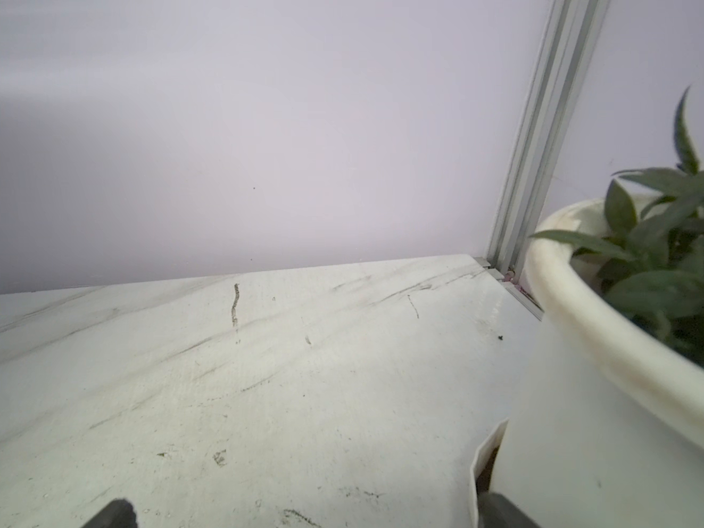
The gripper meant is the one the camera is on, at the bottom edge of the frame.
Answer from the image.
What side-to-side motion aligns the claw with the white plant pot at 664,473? right 8.7 cm
